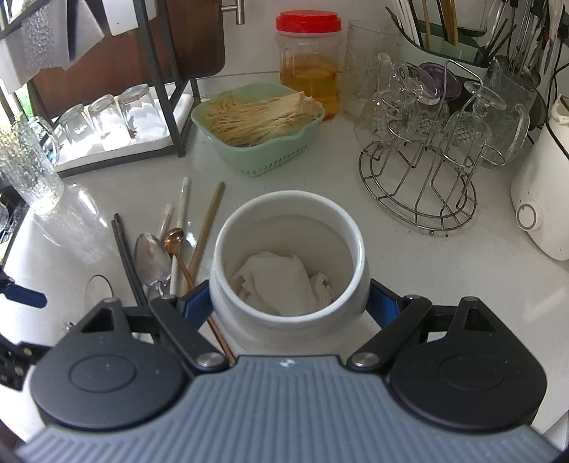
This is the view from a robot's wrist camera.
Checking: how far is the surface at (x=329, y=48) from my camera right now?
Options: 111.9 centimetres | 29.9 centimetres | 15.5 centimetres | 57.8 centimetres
29.9 centimetres
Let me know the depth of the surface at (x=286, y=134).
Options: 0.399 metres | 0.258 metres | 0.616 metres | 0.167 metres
0.258 metres
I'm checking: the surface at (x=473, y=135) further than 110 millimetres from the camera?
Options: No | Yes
Yes
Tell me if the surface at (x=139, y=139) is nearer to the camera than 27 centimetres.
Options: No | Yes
No
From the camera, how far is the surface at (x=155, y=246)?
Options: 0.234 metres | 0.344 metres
0.234 metres
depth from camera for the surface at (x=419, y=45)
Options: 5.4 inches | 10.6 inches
10.6 inches
